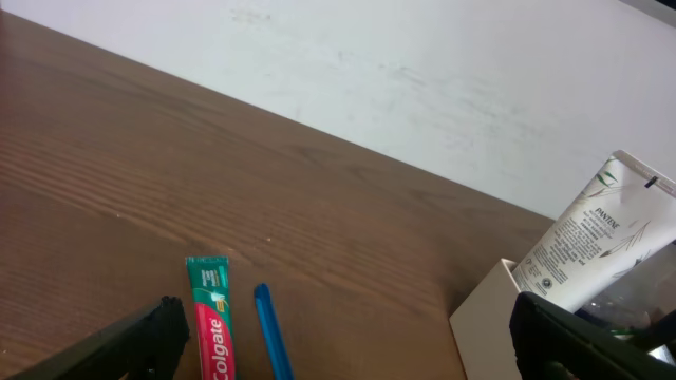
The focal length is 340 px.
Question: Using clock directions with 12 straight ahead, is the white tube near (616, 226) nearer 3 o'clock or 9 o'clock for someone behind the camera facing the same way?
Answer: 3 o'clock

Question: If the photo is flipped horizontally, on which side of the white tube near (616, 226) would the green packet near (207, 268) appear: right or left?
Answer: right

